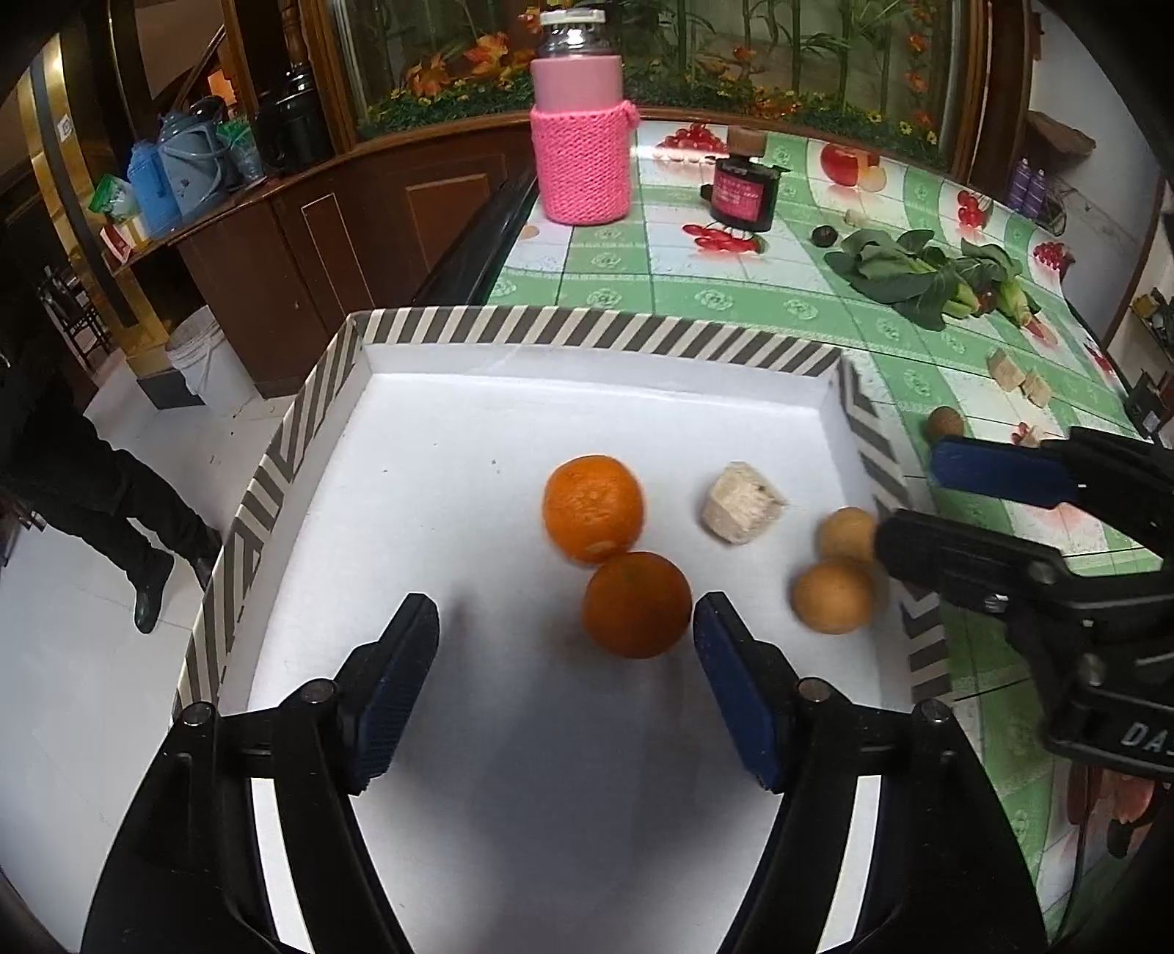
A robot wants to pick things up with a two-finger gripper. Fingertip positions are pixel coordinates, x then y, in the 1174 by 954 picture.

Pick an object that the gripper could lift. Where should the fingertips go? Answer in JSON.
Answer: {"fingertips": [[682, 484], [793, 553]]}

